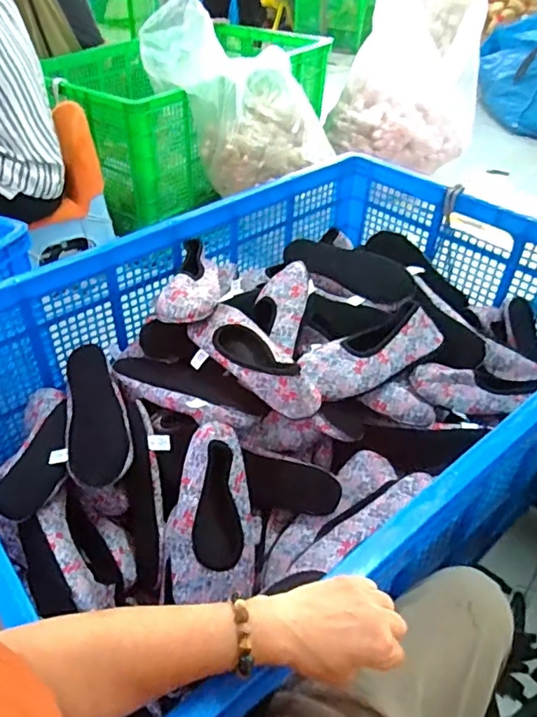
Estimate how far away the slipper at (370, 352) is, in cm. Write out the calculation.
Edge pixels: (309, 382), (435, 324)
True size across the line of sight ≈ 21.2 cm
Apparent size = √((435 − 309)² + (382 − 324)²) = 139 px
Focal length ≈ 540 px
Depth = focal length × true size ÷ apparent size = 540 × 21.2 ÷ 139 = 82.4 cm
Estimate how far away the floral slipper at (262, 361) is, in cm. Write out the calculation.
Edge pixels: (207, 318), (314, 414)
True size across the line of sight ≈ 20.9 cm
Apparent size = √((314 − 207)² + (414 − 318)²) = 144 px
Depth = focal length × true size ÷ apparent size = 540 × 20.9 ÷ 144 = 78.4 cm
